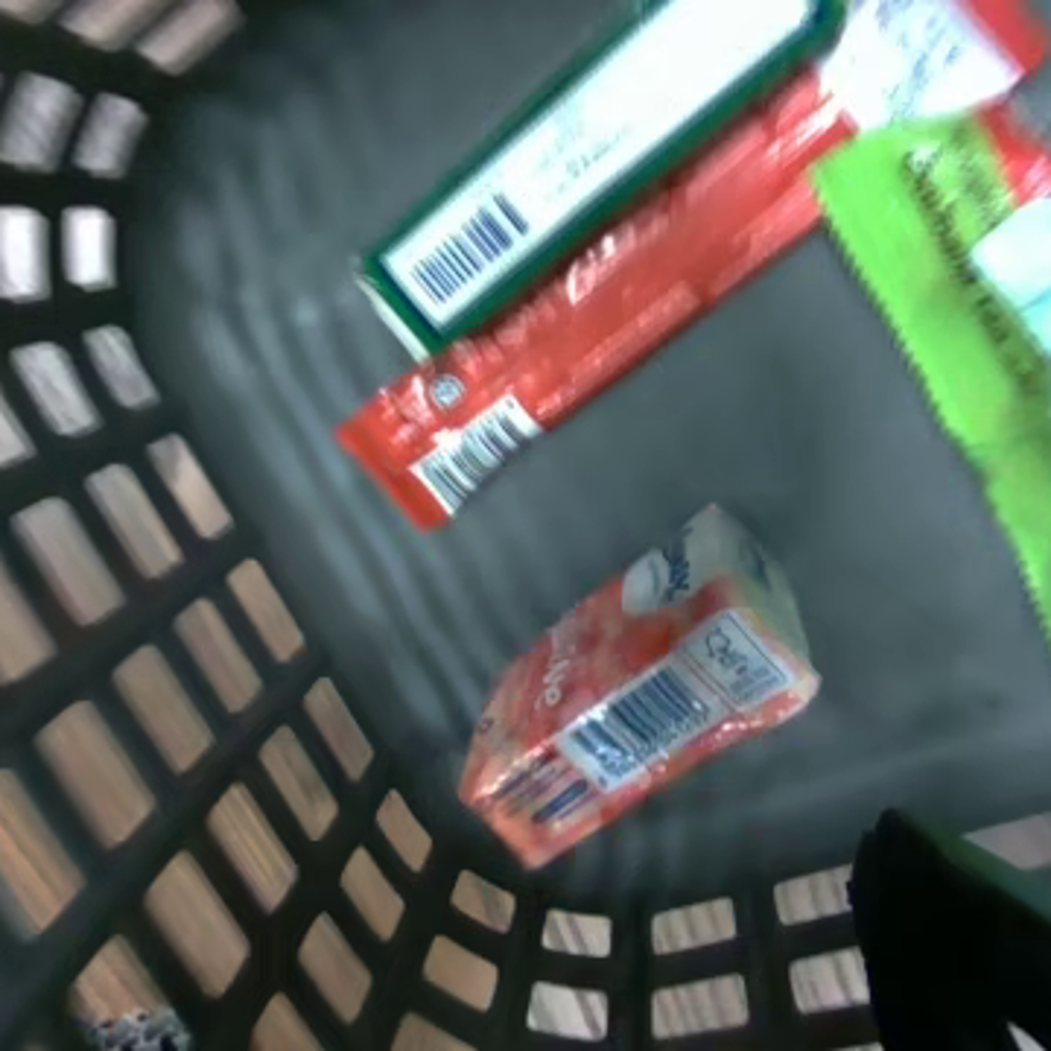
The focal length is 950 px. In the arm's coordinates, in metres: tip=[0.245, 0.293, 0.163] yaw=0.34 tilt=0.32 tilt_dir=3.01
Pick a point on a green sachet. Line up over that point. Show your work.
Green sachet: at (924, 185)
Going straight down, the gripper lands at: (558, 489)
Gap right in the picture ~ 0.067 m
Gap up in the picture ~ 0.069 m
Picture right, in the arm's axes = (cos(yaw), sin(yaw)) = (cos(0.34), sin(0.34)) = (0.943, 0.333)
Picture up, in the arm's axes = (-sin(yaw), cos(yaw)) = (-0.333, 0.943)
Move = gap right * picture right + gap up * picture up = 0.067 * (0.943, 0.333) + 0.069 * (-0.333, 0.943) = (0.040, 0.087) m
New position = tip + move = (0.245, 0.293) + (0.040, 0.087) = (0.285, 0.380) m
Distance to move = sqrt(0.040**2 + 0.087**2) = 0.096 m
Lined up to begin with (within 0.02 m)? 0.096 >= 0.02, so no
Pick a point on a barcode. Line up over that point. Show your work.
Barcode: at (456, 468)
Going straight down, the gripper lands at: (558, 489)
Gap right in the picture ~ -0.024 m
Gap up in the picture ~ 0.004 m
Picture right, in the arm's axes = (cos(yaw), sin(yaw)) = (cos(0.34), sin(0.34)) = (0.943, 0.333)
Picture up, in the arm's axes = (-sin(yaw), cos(yaw)) = (-0.333, 0.943)
Move = gap right * picture right + gap up * picture up = -0.024 * (0.943, 0.333) + 0.004 * (-0.333, 0.943) = (-0.024, -0.004) m
New position = tip + move = (0.245, 0.293) + (-0.024, -0.004) = (0.221, 0.289) m
Distance to move = sqrt((-0.024)**2 + (-0.004)**2) = 0.024 m
Lined up to begin with (within 0.02 m)? 0.024 >= 0.02, so no
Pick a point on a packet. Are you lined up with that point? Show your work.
Packet: at (664, 672)
Going straight down, the gripper lands at: (558, 489)
Gap right in the picture ~ 0.027 m
Gap up in the picture ~ -0.020 m
Picture right, in the arm's axes = (cos(yaw), sin(yaw)) = (cos(0.34), sin(0.34)) = (0.943, 0.333)
Picture up, in the arm's axes = (-sin(yaw), cos(yaw)) = (-0.333, 0.943)
Move = gap right * picture right + gap up * picture up = 0.027 * (0.943, 0.333) + (-0.020) * (-0.333, 0.943) = (0.032, -0.010) m
New position = tip + move = (0.245, 0.293) + (0.032, -0.010) = (0.277, 0.283) m
Distance to move = sqrt(0.032**2 + (-0.010)**2) = 0.034 m
Lined up (within 0.02 m)? 0.034 >= 0.02, so no
